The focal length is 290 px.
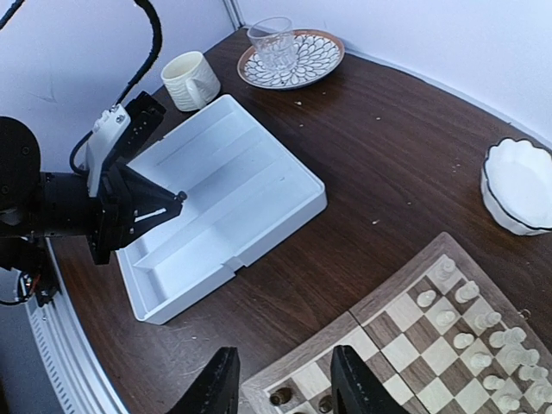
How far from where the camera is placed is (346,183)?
1.269 feet

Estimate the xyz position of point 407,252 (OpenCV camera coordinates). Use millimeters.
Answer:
(150, 56, 322)

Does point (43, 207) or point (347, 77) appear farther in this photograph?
point (347, 77)

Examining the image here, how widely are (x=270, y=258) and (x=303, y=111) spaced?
25.3cm

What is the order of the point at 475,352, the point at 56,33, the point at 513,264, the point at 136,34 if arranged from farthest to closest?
the point at 136,34
the point at 56,33
the point at 513,264
the point at 475,352

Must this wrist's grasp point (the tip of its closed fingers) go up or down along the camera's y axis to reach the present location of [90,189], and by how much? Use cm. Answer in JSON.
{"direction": "up", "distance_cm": 6.7}

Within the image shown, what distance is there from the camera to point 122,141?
20.4cm

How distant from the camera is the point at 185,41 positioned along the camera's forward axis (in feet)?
2.189

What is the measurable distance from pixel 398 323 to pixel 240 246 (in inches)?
8.45

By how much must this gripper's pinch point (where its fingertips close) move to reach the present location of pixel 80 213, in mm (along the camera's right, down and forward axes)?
(-168, -47, 113)

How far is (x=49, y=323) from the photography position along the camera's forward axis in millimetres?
382

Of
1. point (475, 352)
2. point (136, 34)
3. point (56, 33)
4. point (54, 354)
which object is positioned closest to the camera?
point (475, 352)

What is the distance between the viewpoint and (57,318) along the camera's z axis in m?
0.385

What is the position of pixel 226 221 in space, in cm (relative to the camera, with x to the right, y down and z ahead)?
(-7.3, 2.2, 39.5)

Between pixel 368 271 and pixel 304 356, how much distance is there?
0.399 feet

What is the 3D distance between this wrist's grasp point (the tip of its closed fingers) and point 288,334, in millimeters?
236

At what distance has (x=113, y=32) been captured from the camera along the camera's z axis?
51.5cm

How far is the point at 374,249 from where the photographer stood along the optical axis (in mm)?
334

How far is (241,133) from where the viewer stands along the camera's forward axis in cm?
47.2

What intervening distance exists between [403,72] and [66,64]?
27.56 inches

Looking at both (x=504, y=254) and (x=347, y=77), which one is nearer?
(x=504, y=254)

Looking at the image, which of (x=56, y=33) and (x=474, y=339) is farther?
(x=56, y=33)

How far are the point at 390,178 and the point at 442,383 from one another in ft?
0.860

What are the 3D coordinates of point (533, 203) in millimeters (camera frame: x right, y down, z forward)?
(342, -1, 293)

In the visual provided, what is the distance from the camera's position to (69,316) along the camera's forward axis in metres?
0.384

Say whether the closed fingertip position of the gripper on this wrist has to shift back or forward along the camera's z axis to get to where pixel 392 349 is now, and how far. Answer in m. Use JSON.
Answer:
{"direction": "forward", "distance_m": 0.160}

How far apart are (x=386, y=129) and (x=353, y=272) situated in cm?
22.5
